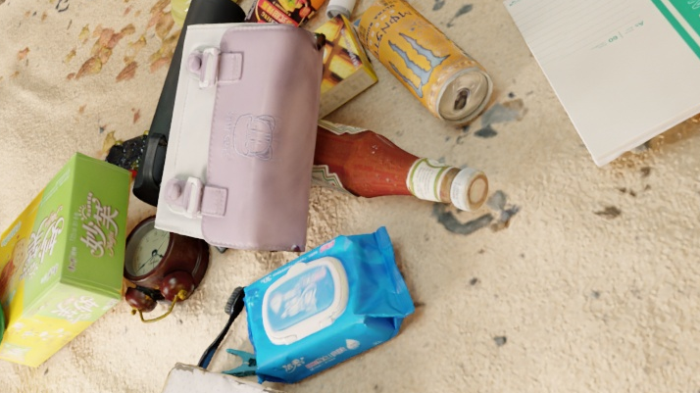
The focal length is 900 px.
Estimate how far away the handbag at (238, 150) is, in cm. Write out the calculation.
Edge pixels: (251, 23), (228, 248)
Physical span ≈ 20.5 cm
Apparent span = √((251 − 228)² + (248 − 23)²) = 226 px
Distance from the camera = focal length × physical span ÷ apparent span = 900 × 20.5 ÷ 226 = 81.6 cm
